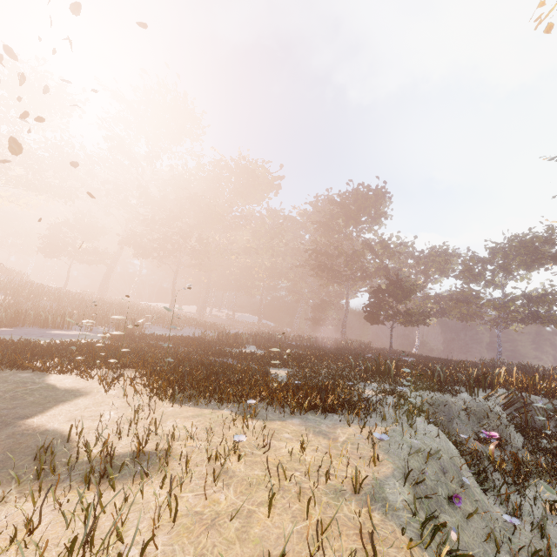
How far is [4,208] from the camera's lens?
59.4 metres

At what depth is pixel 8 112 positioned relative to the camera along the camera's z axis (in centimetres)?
3372

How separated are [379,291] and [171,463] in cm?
2978

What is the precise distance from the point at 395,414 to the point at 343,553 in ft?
13.4

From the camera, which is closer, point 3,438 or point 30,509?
point 30,509

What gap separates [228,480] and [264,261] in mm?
58815

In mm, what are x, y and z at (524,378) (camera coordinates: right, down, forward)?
(13194, 5348, 14945)

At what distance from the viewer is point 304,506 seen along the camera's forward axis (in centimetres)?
333

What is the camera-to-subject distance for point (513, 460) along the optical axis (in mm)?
7230

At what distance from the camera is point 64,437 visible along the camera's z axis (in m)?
4.73

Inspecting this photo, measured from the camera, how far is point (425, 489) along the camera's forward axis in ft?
15.0

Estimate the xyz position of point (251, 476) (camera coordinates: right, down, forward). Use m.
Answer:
(-0.37, 2.75, 3.87)

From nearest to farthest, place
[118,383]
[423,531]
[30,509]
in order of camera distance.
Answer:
1. [423,531]
2. [30,509]
3. [118,383]

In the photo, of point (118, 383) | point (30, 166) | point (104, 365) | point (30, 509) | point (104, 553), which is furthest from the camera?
point (30, 166)

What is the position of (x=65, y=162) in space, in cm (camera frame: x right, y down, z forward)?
(-2760, -1507, 3612)

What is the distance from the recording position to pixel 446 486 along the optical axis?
15.8ft

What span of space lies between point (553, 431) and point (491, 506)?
9.27m

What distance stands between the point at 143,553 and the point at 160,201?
49426 millimetres

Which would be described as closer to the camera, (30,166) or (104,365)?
(104,365)

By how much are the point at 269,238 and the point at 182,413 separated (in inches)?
1983

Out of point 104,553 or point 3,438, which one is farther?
point 3,438

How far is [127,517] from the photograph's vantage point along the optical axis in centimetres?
310

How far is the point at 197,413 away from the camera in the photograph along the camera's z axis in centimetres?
597
